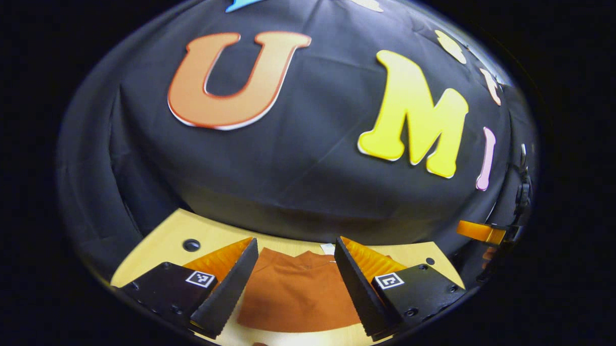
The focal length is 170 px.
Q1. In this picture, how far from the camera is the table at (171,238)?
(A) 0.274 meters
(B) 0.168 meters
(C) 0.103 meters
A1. A

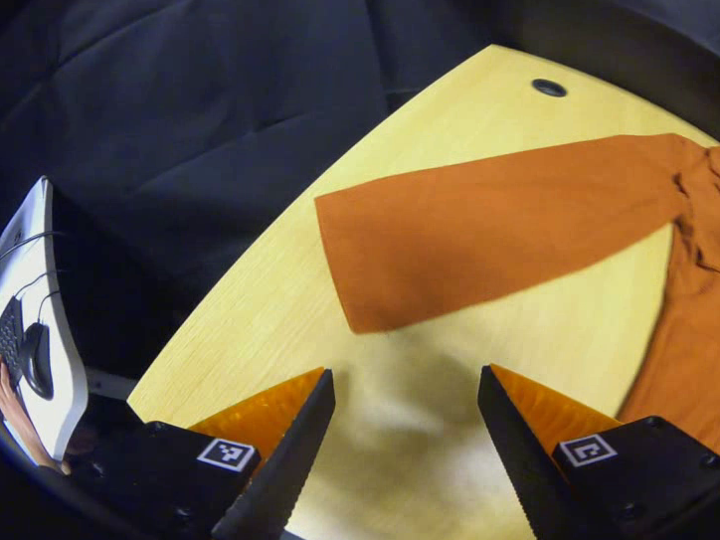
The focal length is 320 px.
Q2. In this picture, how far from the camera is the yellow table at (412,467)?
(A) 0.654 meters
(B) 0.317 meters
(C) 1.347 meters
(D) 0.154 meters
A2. D

